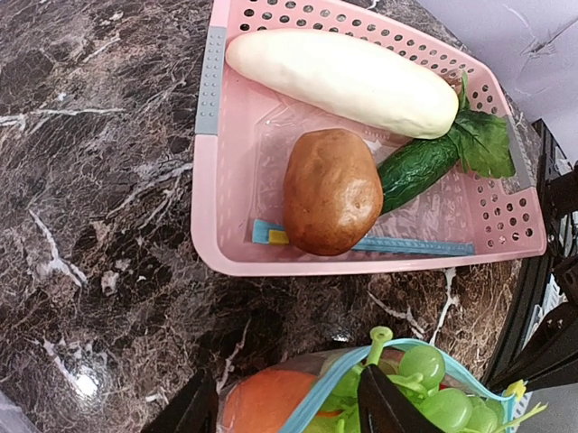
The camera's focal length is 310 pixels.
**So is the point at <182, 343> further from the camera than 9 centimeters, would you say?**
yes

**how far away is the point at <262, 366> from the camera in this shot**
I'd say 19.6 centimeters.

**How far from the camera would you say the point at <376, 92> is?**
20.7 centimeters or so.

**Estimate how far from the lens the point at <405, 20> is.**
Somewhere near 38.2 centimeters.

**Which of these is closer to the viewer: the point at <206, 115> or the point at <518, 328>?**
The point at <206, 115>, I think.

